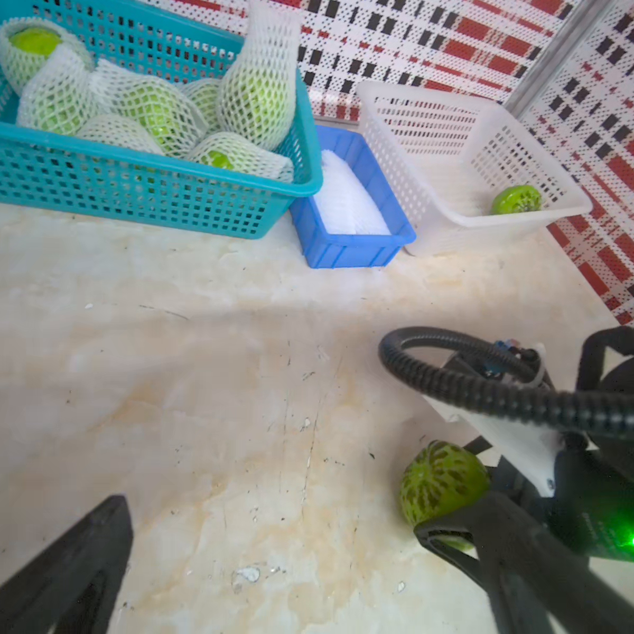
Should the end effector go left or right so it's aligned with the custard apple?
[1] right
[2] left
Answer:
[1] right
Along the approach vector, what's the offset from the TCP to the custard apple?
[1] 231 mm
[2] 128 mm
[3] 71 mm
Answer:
[2] 128 mm
